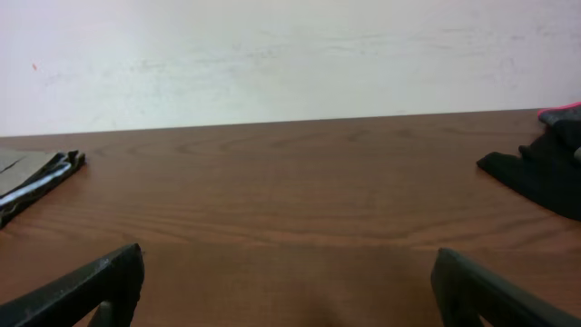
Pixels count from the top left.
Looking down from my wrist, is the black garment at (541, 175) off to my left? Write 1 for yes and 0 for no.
0
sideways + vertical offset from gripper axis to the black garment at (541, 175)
right by 310mm and down by 93mm
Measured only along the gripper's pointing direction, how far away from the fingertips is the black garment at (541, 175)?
about 250mm
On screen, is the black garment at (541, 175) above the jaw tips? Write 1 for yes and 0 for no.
1
